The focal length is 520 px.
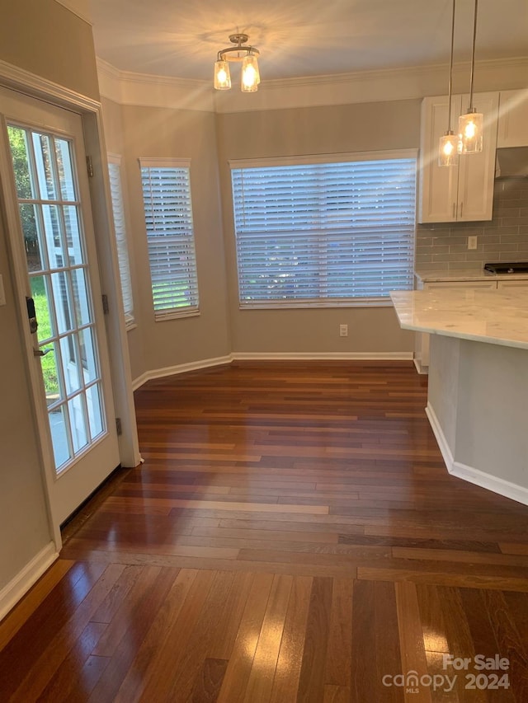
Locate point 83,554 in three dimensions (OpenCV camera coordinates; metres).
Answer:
(-0.83, 0.93, 2.38)

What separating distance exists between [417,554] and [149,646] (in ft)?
3.83

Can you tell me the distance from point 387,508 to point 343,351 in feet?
9.78

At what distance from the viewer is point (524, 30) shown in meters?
3.79

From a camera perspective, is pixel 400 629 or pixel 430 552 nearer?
pixel 400 629

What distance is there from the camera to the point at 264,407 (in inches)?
167

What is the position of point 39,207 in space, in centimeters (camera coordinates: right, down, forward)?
(-104, -67, 239)

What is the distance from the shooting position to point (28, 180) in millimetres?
2312

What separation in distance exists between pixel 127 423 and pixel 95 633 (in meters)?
1.40

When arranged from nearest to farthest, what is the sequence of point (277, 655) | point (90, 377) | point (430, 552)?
point (277, 655) < point (430, 552) < point (90, 377)

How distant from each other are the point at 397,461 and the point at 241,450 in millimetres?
1001

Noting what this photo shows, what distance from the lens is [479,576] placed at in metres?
2.11

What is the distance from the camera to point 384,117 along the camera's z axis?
191 inches

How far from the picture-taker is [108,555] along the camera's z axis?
2.37 m

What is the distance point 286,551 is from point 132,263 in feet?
10.8

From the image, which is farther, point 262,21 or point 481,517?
point 262,21

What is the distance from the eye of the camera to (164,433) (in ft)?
12.5

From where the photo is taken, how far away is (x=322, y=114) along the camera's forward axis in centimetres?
495

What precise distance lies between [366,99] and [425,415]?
302 cm

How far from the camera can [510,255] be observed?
194 inches

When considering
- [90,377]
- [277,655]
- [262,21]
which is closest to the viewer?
[277,655]

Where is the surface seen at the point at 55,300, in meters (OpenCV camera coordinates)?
(-1.01, -0.25, 2.52)
